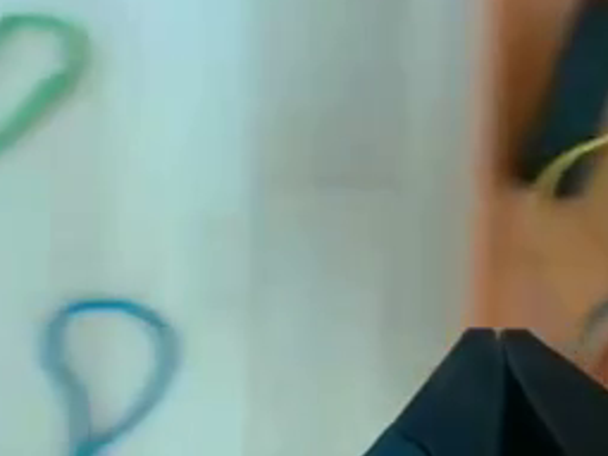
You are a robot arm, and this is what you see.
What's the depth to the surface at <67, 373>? 26.1cm
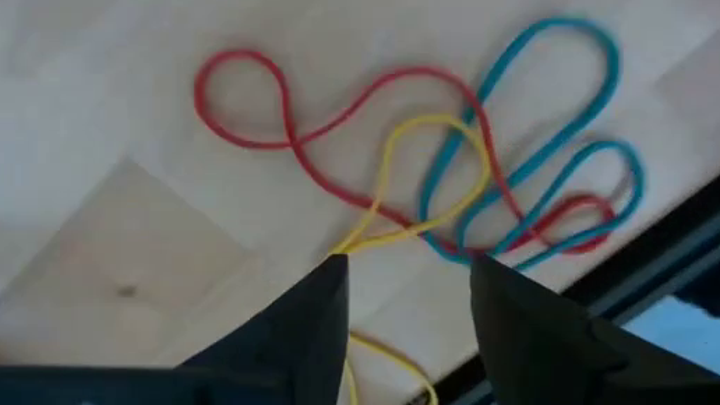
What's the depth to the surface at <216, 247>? 14.6cm
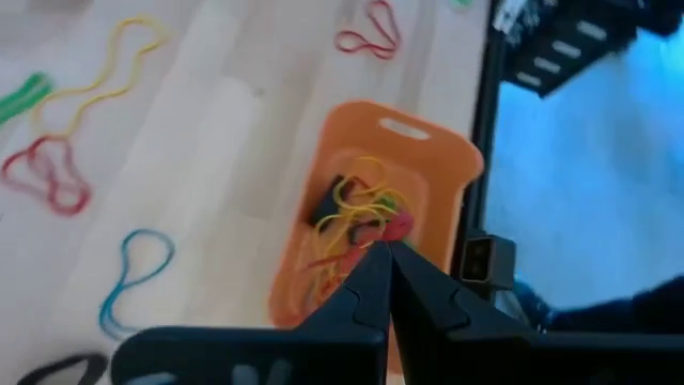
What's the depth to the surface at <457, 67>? 42.4cm
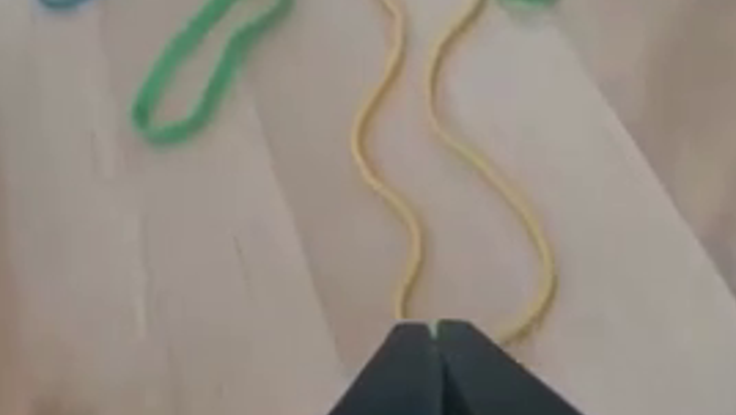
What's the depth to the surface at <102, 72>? 31.9cm
